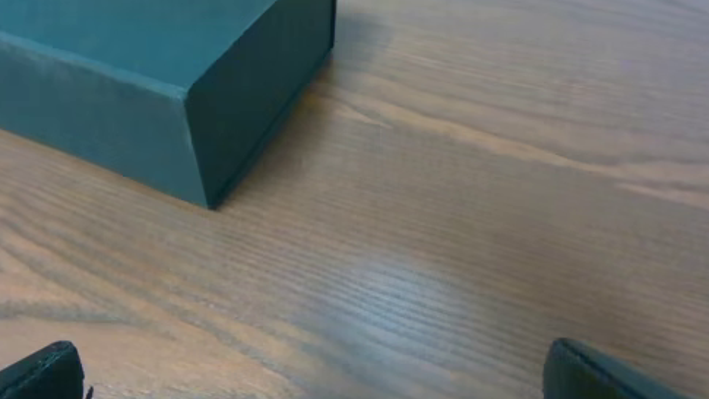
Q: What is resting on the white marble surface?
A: The surface is actually brown wood grain rather than white marble, and a dark teal box is resting on it.
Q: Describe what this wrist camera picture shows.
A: A dark teal box with straight edges sits at the upper left of a brown wooden surface with visible grain. Dark gripper tips poke in at the bottom left and bottom right corners. The rest of the surface is bare, with a soft patch of reflected light near the lower middle.
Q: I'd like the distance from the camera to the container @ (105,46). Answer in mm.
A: 217
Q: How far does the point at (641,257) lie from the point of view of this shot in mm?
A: 268
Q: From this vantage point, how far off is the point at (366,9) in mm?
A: 413
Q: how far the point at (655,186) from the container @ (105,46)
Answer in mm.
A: 319
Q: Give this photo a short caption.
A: Dark teal box on a wooden tabletop
